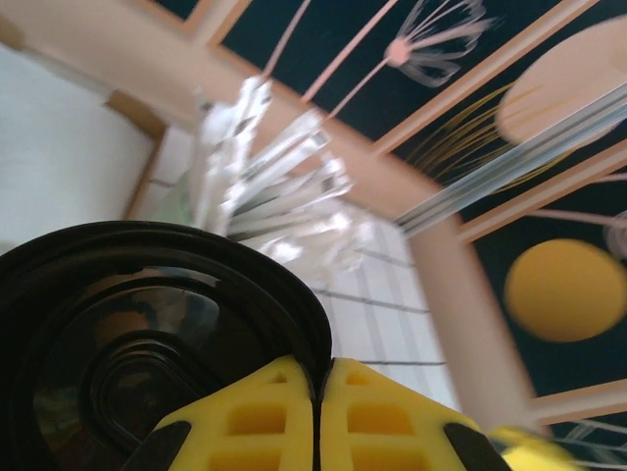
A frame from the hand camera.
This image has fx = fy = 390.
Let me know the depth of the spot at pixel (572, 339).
around 64.6 centimeters
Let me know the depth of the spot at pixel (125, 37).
around 43.3 centimeters
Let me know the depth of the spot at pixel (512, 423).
around 67.3 centimeters
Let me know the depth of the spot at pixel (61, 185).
around 33.2 centimeters
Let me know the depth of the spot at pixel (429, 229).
around 88.1 centimeters
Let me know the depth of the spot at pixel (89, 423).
around 9.5 centimeters
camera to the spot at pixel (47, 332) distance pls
around 9.2 centimeters
